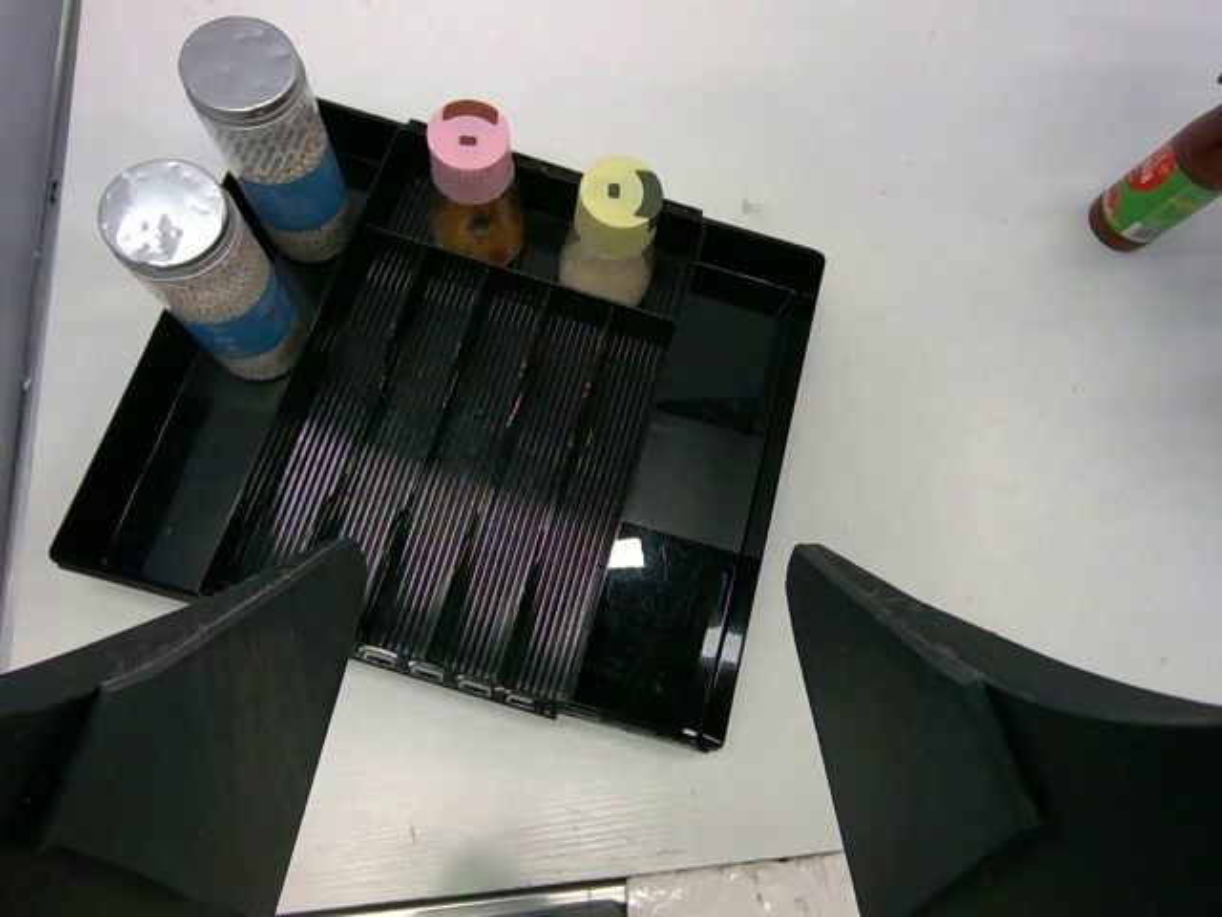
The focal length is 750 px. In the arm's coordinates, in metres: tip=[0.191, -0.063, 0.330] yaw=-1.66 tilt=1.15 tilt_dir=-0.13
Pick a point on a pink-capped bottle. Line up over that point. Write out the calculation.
Pink-capped bottle: at (472, 174)
Going straight down, the gripper lands at: (539, 634)
Error right in the image ≈ -0.047 m
Error up in the image ≈ 0.244 m
Image right, in the arm's axes = (cos(yaw), sin(yaw)) = (cos(-1.66), sin(-1.66)) = (-0.089, -0.996)
Image up, in the arm's axes = (-sin(yaw), cos(yaw)) = (0.996, -0.089)
Move = error right × image right + error up × image up = -0.047 × (-0.089, -0.996) + 0.244 × (0.996, -0.089) = (0.247, 0.025) m
New position = tip + move = (0.191, -0.063) + (0.247, 0.025) = (0.438, -0.038) m
Distance to move = √(0.247² + 0.025²) = 0.248 m
Lined up to begin with (within 0.02 m)? 0.248 ≥ 0.02, so no
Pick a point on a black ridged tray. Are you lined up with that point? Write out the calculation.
Black ridged tray: at (764, 476)
Going straight down, the gripper lands at: (539, 634)
Error right in the image ≈ 0.141 m
Error up in the image ≈ 0.100 m
Image right, in the arm's axes = (cos(yaw), sin(yaw)) = (cos(-1.66), sin(-1.66)) = (-0.089, -0.996)
Image up, in the arm's axes = (-sin(yaw), cos(yaw)) = (0.996, -0.089)
Move = error right × image right + error up × image up = 0.141 × (-0.089, -0.996) + 0.100 × (0.996, -0.089) = (0.087, -0.149) m
New position = tip + move = (0.191, -0.063) + (0.087, -0.149) = (0.278, -0.212) m
Distance to move = √(0.087² + (-0.149)²) = 0.173 m
Lined up (within 0.02 m)? 0.173 ≥ 0.02, so no
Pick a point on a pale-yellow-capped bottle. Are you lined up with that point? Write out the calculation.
Pale-yellow-capped bottle: at (615, 226)
Going straight down, the gripper lands at: (539, 634)
Error right in the image ≈ 0.033 m
Error up in the image ≈ 0.214 m
Image right, in the arm's axes = (cos(yaw), sin(yaw)) = (cos(-1.66), sin(-1.66)) = (-0.089, -0.996)
Image up, in the arm's axes = (-sin(yaw), cos(yaw)) = (0.996, -0.089)
Move = error right × image right + error up × image up = 0.033 × (-0.089, -0.996) + 0.214 × (0.996, -0.089) = (0.210, -0.052) m
New position = tip + move = (0.191, -0.063) + (0.210, -0.052) = (0.401, -0.115) m
Distance to move = √(0.210² + (-0.052)²) = 0.216 m
Lined up (within 0.02 m)? 0.216 ≥ 0.02, so no
